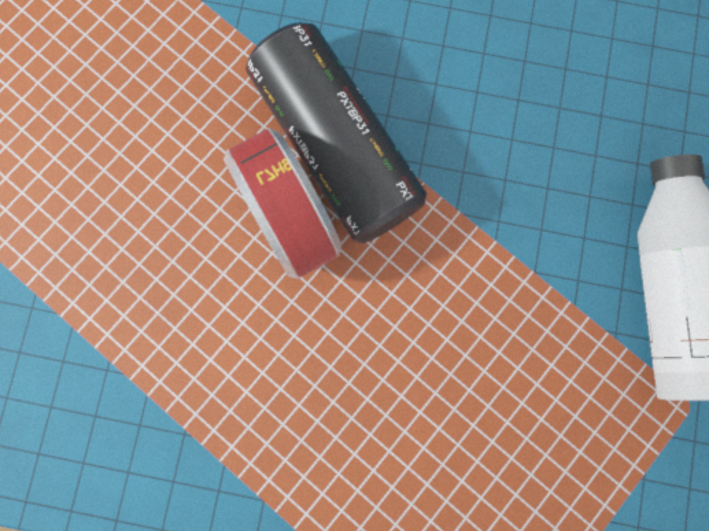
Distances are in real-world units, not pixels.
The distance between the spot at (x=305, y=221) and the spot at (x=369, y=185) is 5.0 centimetres.
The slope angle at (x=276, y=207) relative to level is 12 degrees.
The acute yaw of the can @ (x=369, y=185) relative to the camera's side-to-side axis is 58 degrees.
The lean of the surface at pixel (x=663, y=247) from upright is 36 degrees.
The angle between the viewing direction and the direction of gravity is 7 degrees.
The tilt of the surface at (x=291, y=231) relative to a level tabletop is 33 degrees.
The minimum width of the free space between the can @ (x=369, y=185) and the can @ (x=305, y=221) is 0.5 centimetres.
